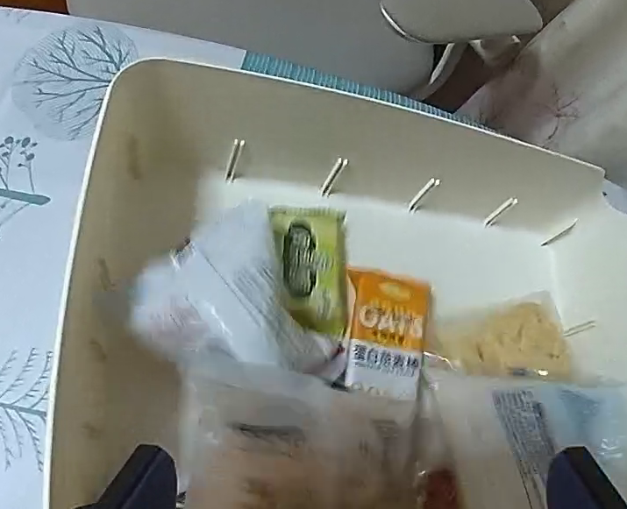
Query: Estimate depth: the surface at (548,271). [metres]
Result: Approximately 0.375 meters.
Query: Depth of the surface at (358,374) from the viewer? [metres]
Result: Approximately 0.268 meters.
Query: What is the distance between the camera and the surface at (415,24)? [metres]
Result: Approximately 0.396 meters.
Query: Camera-to-surface at (566,88) range? [metres]
Result: Approximately 0.551 meters.
Query: Are the camera and the surface at (90,53) more than 0.1 meters apart? Answer yes or no.
Result: Yes.
